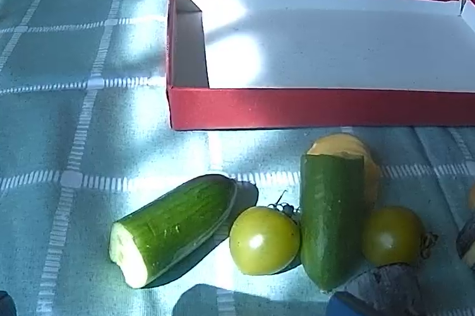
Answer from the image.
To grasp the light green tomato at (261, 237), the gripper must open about 3 centimetres.
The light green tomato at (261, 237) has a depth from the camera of 22 centimetres.
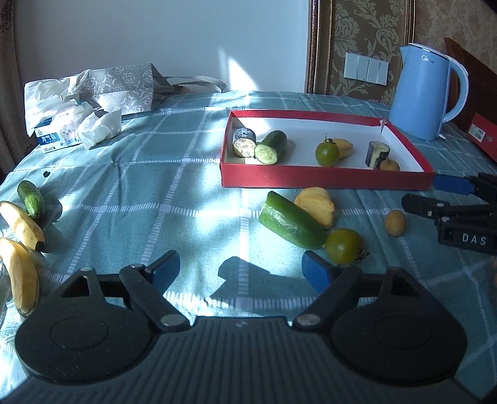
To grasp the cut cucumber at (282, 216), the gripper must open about 3 centimetres.
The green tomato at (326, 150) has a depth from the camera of 29 centimetres.
